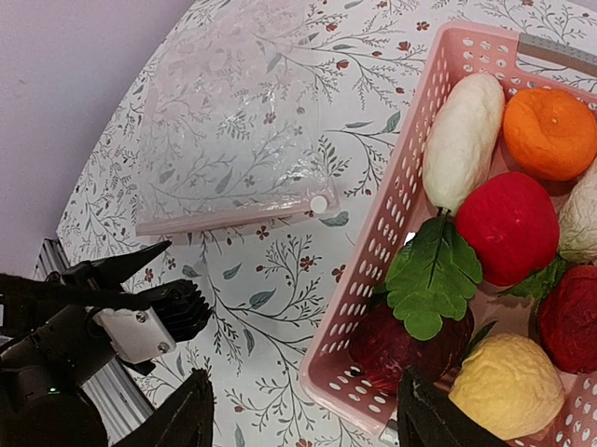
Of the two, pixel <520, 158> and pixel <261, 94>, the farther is pixel <261, 94>.
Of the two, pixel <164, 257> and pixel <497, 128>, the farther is pixel <164, 257>.
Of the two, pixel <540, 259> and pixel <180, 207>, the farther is pixel <180, 207>.
